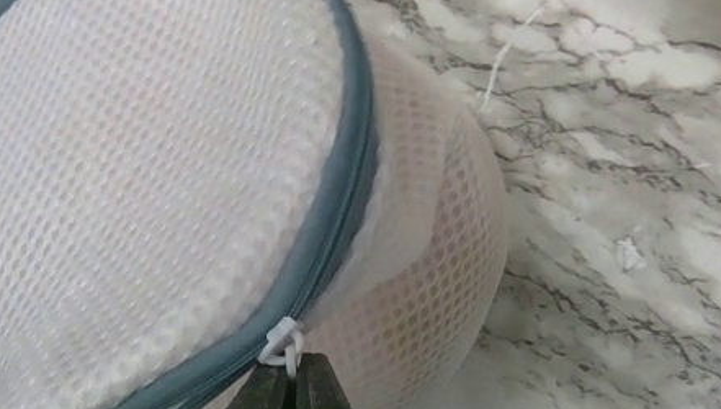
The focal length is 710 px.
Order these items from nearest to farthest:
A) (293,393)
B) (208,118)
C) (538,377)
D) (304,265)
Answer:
(293,393)
(304,265)
(208,118)
(538,377)

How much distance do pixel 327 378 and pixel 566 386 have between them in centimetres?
13.7

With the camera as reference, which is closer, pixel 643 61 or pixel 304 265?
pixel 304 265

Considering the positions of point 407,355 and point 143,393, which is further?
point 407,355

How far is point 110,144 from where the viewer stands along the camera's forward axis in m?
0.169

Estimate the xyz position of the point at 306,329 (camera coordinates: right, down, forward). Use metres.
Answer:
(-0.011, 0.026, 0.144)

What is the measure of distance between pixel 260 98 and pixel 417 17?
14.0 centimetres

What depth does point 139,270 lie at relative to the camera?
0.498 ft

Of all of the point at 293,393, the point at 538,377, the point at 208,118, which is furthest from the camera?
the point at 538,377

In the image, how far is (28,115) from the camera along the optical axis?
7.16 inches

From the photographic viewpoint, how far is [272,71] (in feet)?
0.516

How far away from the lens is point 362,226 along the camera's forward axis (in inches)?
5.78

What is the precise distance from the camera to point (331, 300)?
0.147 metres

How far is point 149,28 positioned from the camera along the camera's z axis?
0.582 feet

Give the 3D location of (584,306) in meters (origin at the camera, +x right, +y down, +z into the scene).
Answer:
(0.074, 0.034, 0.235)

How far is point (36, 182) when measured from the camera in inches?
6.81

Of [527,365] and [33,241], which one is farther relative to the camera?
[527,365]

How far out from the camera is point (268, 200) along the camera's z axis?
144mm

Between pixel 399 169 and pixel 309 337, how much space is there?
0.041m

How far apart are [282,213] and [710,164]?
15.3cm

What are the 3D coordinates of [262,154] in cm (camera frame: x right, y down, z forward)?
(-2.1, -1.0, 15.0)

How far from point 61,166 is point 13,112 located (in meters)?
0.026

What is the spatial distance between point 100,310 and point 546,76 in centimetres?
17.3
